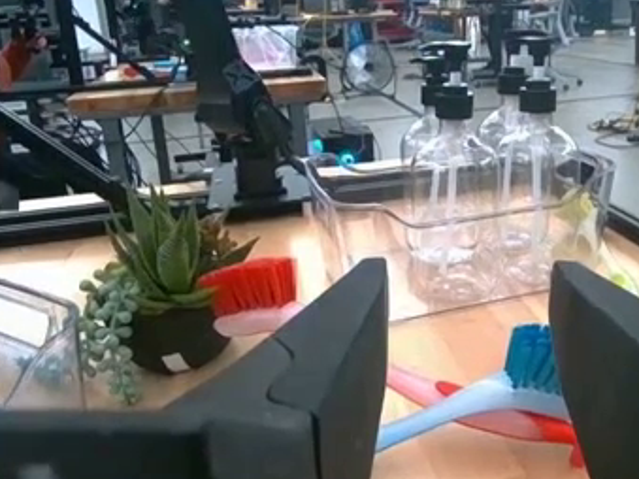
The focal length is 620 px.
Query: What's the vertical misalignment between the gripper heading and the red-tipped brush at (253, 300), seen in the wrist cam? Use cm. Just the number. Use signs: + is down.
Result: +14.8
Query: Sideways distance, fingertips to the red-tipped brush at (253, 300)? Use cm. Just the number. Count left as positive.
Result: +11.0
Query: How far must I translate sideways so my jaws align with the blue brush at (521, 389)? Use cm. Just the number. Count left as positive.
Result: -5.1
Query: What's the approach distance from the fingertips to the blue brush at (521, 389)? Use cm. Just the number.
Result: 18.1
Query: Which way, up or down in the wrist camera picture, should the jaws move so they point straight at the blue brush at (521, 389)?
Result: down
